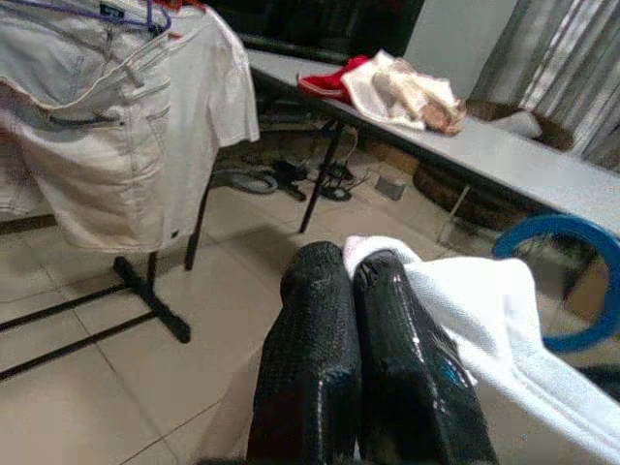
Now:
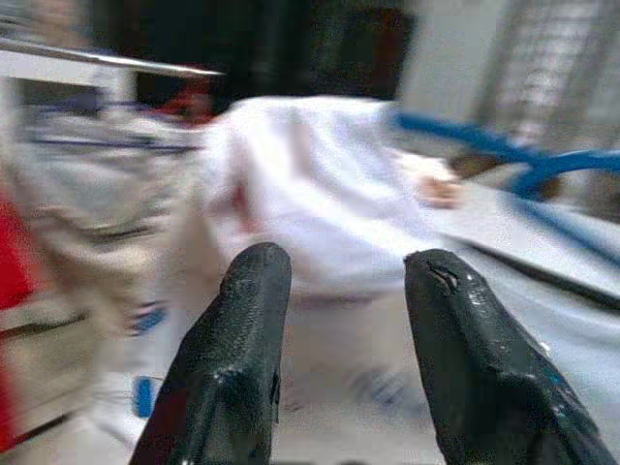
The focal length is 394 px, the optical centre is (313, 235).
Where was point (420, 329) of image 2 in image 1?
on the gripper
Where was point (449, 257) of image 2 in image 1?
on the gripper
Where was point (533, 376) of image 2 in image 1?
on the gripper
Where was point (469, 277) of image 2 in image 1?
on the gripper
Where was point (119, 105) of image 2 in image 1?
out of view
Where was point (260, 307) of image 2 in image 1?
on the gripper
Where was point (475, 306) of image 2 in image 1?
on the gripper
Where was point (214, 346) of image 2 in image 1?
on the gripper
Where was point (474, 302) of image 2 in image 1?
on the gripper
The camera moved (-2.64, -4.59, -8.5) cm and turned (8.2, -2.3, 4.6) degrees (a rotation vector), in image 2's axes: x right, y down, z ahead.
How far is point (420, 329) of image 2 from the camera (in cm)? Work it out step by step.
Match in image 1: it moves with the camera, so can't triangulate
Depth ≈ 8.0 cm
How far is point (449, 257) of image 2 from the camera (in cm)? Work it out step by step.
Match in image 1: it moves with the camera, so can't triangulate
Depth ≈ 8.6 cm
